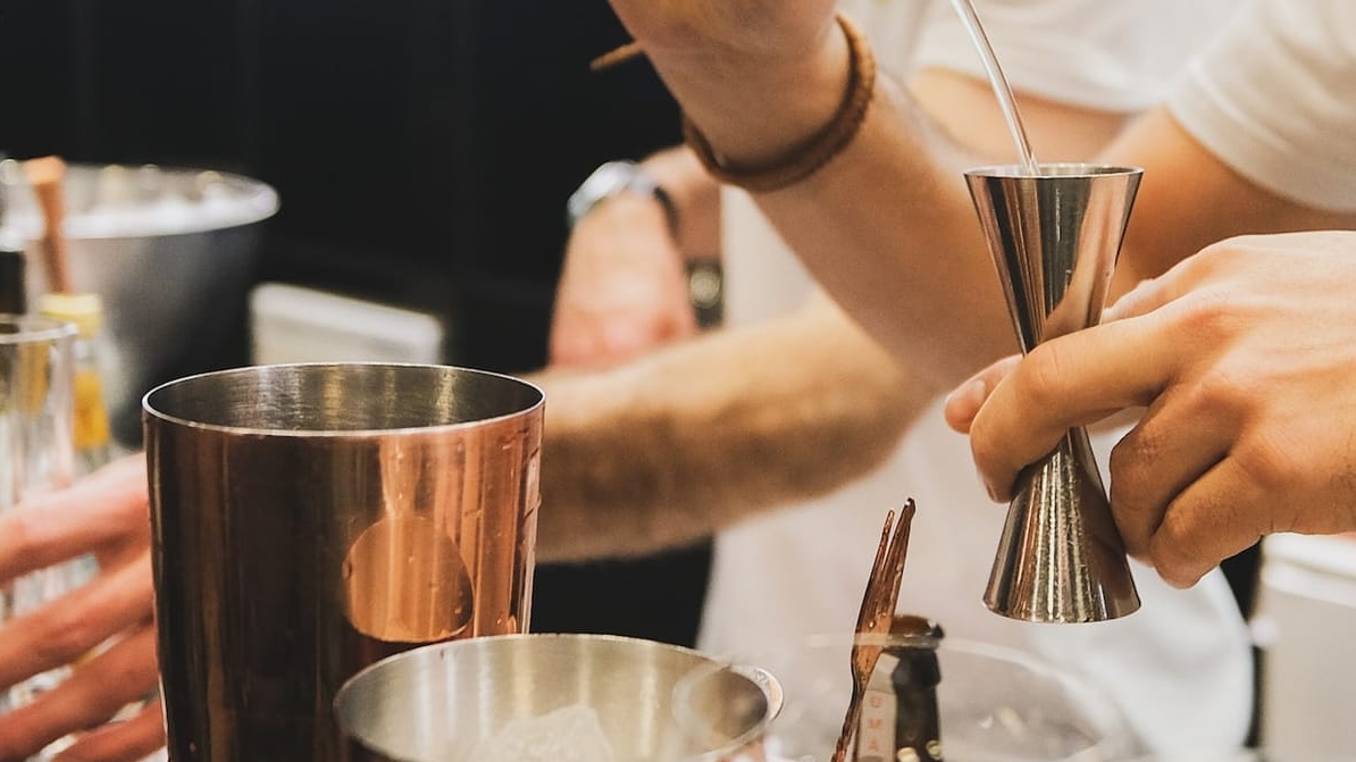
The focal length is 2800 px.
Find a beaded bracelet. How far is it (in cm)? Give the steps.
Location: (811, 145)
Edges: (720, 182), (875, 77)
Size in the image = √((875 - 720)² + (182 - 77)²) = 187 px
Real size ≈ 6.0 cm
Distance from the camera = focal length × real size / size in the image = 2800 × 6.0 / 187 = 89.8 cm
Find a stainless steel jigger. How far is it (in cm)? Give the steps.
Location: (1045, 306)
Edges: (1053, 164), (1063, 622)
Size in the image = √((1063 - 1053)² + (622 - 164)²) = 458 px
Real size ≈ 10.5 cm
Distance from the camera = focal length × real size / size in the image = 2800 × 10.5 / 458 = 64.2 cm
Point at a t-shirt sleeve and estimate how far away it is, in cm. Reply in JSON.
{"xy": [1350, 17], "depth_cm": 94.4}
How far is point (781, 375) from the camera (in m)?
1.132
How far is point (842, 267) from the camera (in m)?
0.948
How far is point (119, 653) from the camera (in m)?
0.742
